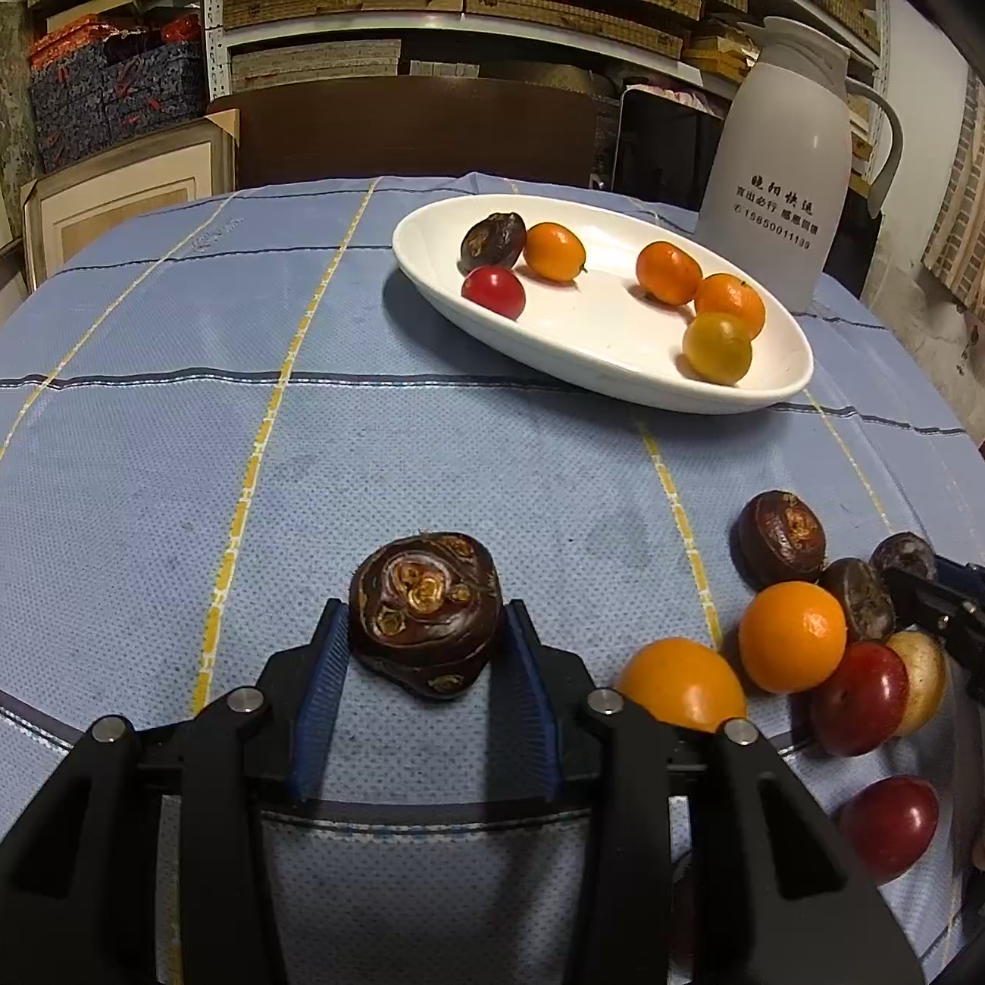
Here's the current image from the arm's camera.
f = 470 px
Query: Grasp planning: width of the dark brown fruit at (423, 596)? [millimetres]
Result: 37
Query: Looking at this photo, what's the depth of the dark chestnut at (495, 241)? [millimetres]
Result: 230
Query: Please identify which of the white plate at (588, 333) and the dark brown fruit at (423, 596) is nearest the camera.
Result: dark brown fruit
